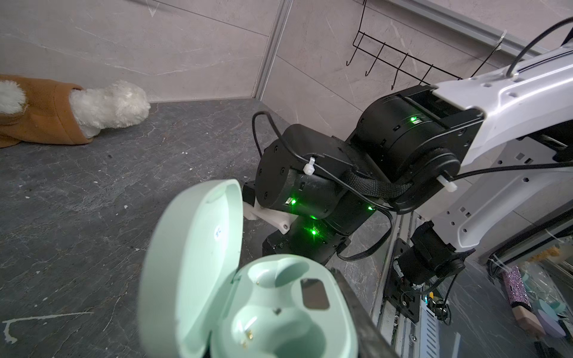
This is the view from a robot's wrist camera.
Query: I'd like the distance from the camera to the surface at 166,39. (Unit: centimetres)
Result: About 53.3 cm.
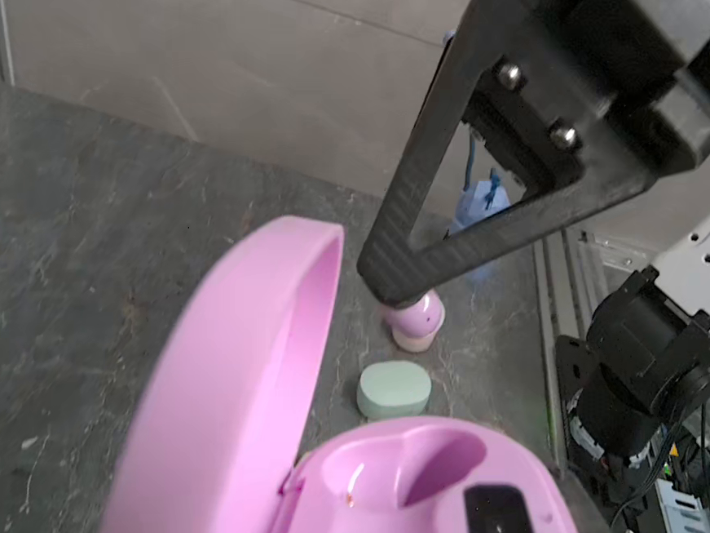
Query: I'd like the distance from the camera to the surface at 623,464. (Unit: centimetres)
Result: About 43.9 cm.
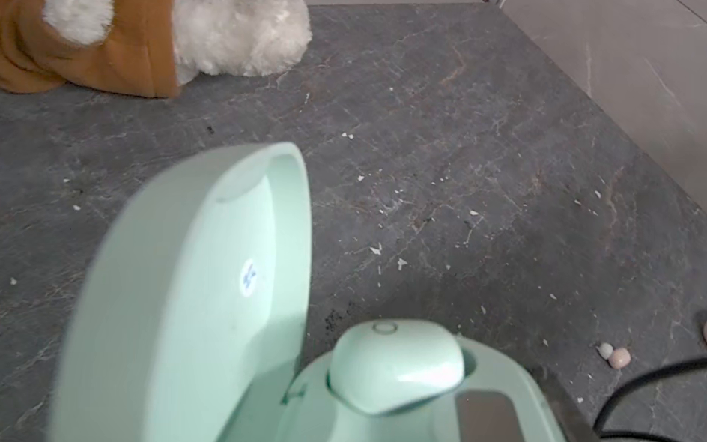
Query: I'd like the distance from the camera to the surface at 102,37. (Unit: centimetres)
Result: About 35.1 cm.
